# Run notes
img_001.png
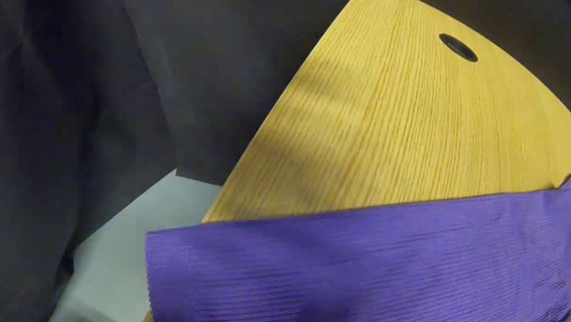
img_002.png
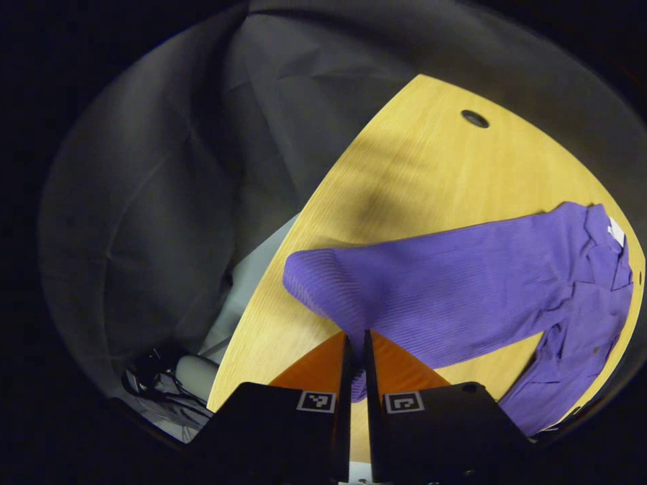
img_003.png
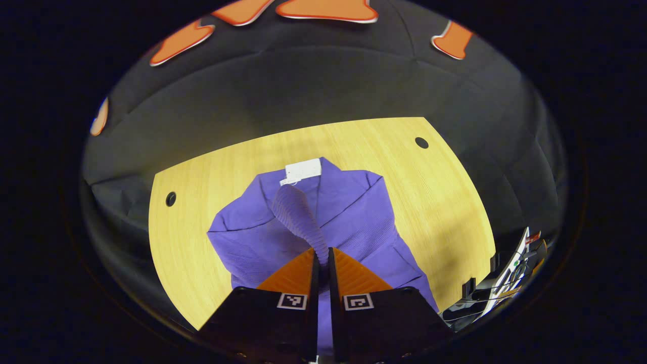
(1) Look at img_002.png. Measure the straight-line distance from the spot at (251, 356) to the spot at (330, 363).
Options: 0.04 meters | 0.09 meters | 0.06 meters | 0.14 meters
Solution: 0.14 meters
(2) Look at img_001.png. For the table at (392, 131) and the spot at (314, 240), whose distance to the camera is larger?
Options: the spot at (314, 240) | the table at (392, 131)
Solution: the table at (392, 131)
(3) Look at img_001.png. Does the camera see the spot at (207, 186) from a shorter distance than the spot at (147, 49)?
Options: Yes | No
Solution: No
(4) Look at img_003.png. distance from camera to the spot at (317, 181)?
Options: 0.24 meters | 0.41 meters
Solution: 0.41 meters
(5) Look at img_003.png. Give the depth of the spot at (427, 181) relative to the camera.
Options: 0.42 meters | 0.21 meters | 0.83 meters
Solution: 0.42 meters
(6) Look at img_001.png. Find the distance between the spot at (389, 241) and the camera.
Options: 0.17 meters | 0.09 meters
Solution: 0.17 meters
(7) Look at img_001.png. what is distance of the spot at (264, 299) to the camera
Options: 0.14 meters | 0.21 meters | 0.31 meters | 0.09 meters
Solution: 0.14 meters
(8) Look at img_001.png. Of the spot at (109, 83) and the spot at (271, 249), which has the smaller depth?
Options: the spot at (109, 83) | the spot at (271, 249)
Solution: the spot at (271, 249)
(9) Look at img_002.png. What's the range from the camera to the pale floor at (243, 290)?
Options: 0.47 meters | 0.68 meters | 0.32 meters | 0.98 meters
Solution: 0.98 meters
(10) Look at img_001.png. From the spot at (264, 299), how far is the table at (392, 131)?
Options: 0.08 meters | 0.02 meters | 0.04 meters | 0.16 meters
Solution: 0.16 meters
